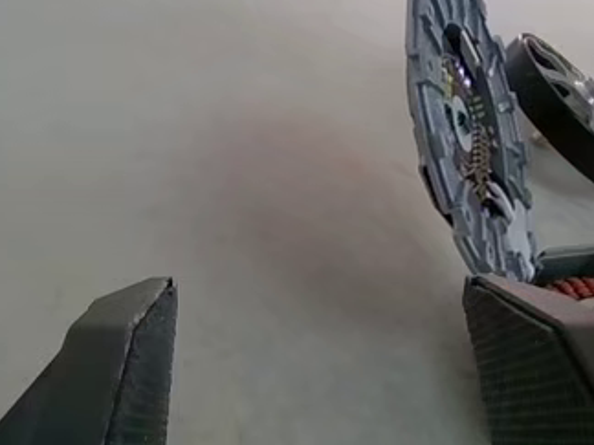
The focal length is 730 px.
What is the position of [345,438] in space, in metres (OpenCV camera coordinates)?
(0.012, 0.053, 0.176)

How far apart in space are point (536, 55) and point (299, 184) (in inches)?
5.61

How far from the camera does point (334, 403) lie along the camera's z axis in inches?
7.20

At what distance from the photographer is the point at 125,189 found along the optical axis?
8.15 inches

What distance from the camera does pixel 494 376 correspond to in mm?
95

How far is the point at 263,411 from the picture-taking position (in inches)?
6.79

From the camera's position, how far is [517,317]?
87 mm

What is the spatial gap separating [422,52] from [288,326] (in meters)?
0.079

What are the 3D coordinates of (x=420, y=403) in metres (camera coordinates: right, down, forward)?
(0.033, 0.049, 0.195)

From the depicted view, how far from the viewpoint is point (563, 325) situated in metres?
0.079

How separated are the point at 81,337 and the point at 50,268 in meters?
0.108

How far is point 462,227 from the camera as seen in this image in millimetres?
168

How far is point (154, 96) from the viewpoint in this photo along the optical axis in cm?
24.9

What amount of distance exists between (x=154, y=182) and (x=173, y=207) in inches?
0.45

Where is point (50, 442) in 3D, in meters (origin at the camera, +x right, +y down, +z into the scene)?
(-0.022, 0.020, 0.063)

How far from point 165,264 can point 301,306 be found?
40 millimetres

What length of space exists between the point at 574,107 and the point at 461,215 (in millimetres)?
164

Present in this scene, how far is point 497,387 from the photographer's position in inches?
3.72
